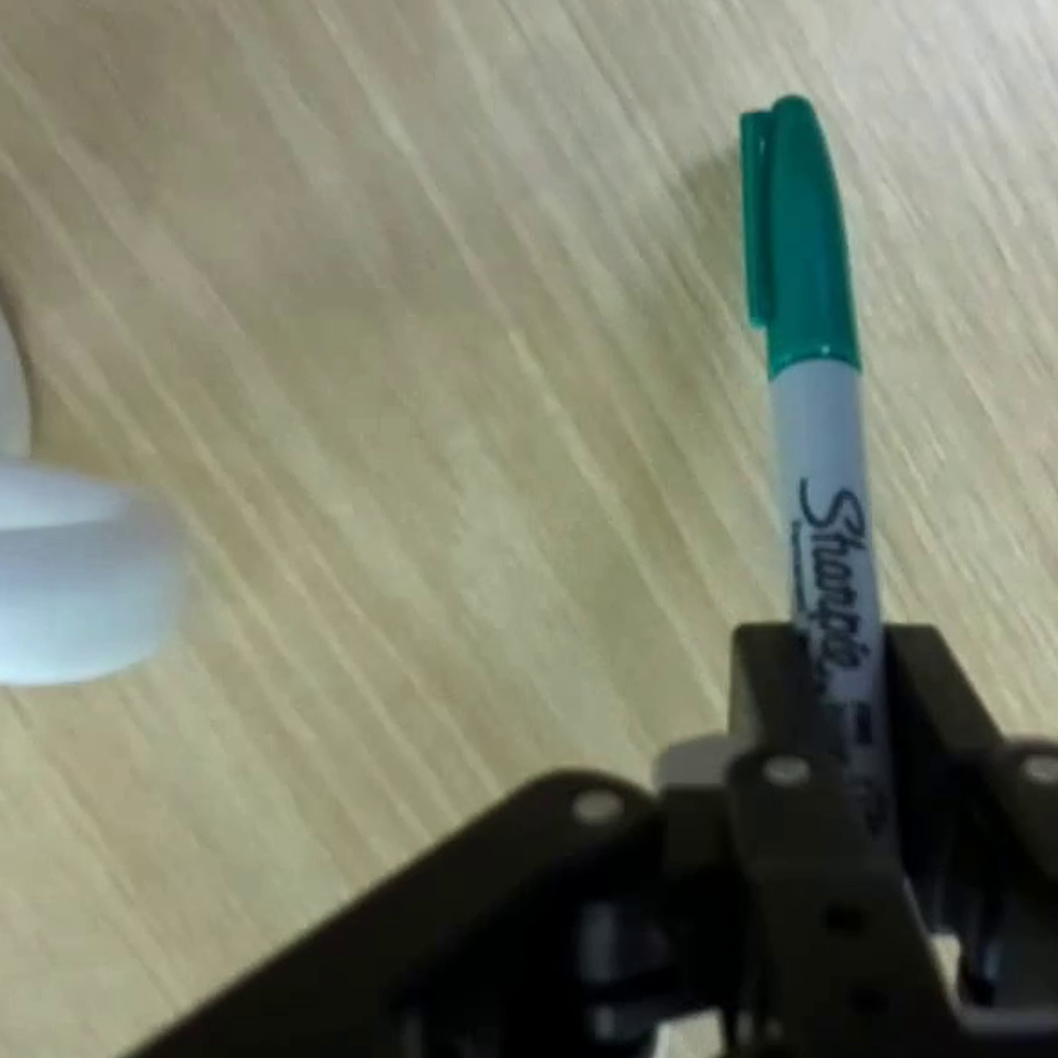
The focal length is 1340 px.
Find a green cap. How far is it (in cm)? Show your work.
Position in the image: (794, 239)
Edges: (744, 242), (843, 230)
Size in the image = √((843 − 744)² + (242 − 230)²) = 100 px
True size ≈ 1.4 cm
Depth = focal length × true size ÷ size in the image = 1340 × 1.4 ÷ 100 = 18.8 cm
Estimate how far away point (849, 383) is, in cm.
17.6
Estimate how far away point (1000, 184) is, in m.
0.223
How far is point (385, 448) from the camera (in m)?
0.231
